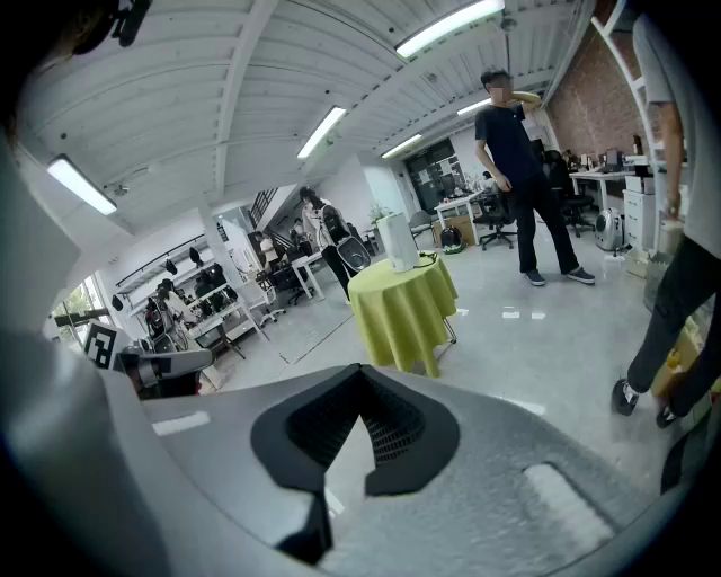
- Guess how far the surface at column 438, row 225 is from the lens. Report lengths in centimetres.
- 275.9 cm
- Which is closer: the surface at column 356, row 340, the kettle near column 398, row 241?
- the kettle near column 398, row 241
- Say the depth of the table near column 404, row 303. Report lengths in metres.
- 0.665 m
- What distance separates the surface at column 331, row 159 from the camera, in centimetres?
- 376.6 cm
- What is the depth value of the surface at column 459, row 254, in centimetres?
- 237.2 cm
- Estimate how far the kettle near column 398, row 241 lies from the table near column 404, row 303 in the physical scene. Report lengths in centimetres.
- 25.8 cm
